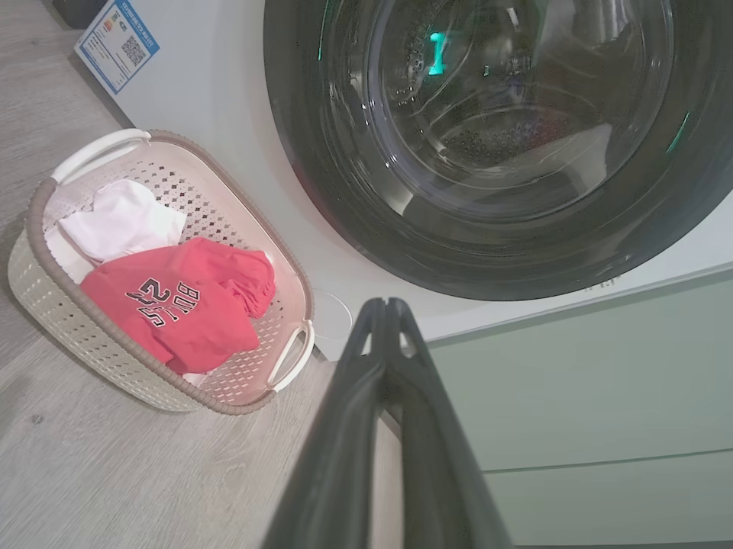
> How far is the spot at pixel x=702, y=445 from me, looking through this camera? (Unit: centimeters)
61.2
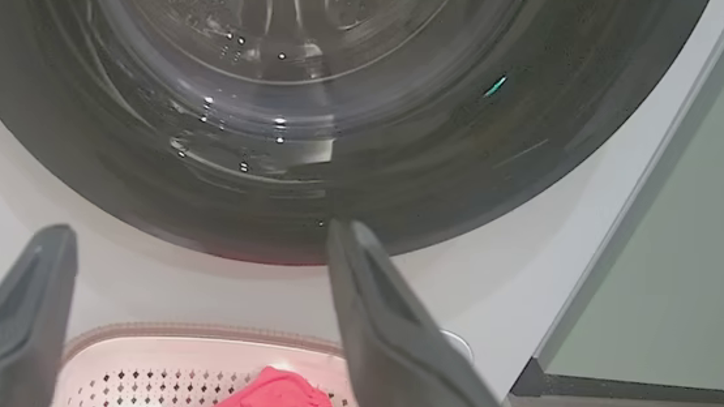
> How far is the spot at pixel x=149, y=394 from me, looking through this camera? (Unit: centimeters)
56.8
